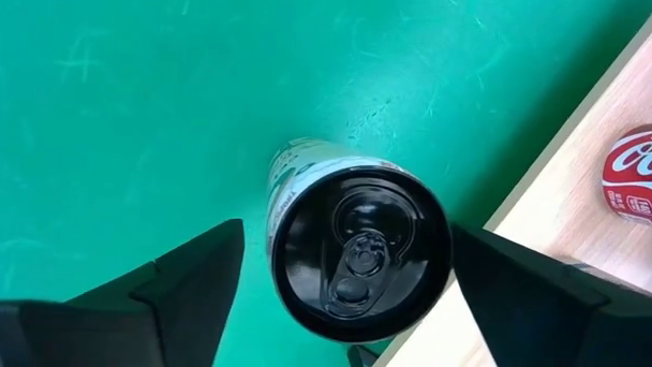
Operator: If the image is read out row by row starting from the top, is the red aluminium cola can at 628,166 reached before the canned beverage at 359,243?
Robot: yes
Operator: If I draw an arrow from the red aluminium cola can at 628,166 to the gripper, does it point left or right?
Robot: left
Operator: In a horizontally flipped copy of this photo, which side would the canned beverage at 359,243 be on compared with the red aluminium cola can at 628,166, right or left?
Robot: right
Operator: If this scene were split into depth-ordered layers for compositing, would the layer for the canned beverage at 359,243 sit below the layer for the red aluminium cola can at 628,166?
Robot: no
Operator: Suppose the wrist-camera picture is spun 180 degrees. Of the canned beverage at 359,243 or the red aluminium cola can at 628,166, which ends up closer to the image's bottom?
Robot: the red aluminium cola can
